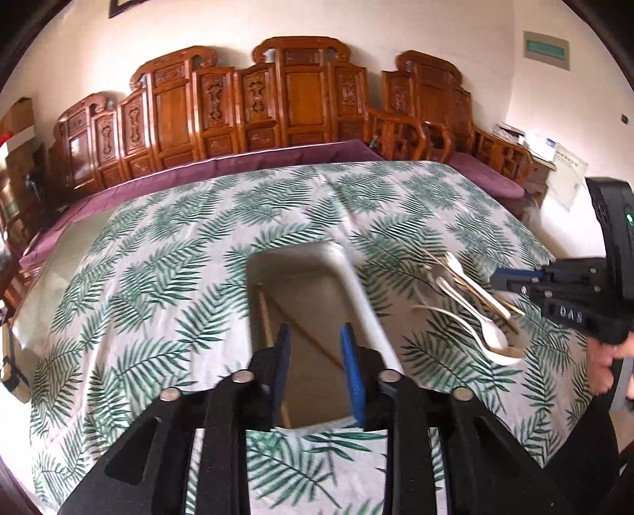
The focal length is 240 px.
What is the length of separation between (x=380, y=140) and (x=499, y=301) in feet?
3.289

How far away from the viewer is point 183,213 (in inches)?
18.51

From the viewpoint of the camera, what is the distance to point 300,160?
973 millimetres

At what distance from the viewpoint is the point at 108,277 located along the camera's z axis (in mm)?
328

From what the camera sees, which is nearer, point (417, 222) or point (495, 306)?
point (495, 306)

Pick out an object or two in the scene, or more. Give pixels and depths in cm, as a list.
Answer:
- tray (317,300): 30.5 cm

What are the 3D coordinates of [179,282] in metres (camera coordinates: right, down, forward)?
(-0.206, 0.019, 0.326)

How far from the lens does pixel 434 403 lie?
63 mm

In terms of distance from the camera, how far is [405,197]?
0.513 m

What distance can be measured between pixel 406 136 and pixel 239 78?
873 mm

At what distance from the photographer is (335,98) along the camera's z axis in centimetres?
105.7

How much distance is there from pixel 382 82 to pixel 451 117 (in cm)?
52.6

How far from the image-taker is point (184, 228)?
0.430 metres

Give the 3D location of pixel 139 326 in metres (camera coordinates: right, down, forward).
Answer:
(-0.246, 0.078, 0.267)

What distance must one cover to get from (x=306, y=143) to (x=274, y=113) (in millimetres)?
236

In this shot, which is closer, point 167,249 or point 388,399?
point 388,399

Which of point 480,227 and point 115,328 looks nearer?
point 115,328

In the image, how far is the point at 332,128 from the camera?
1142 millimetres
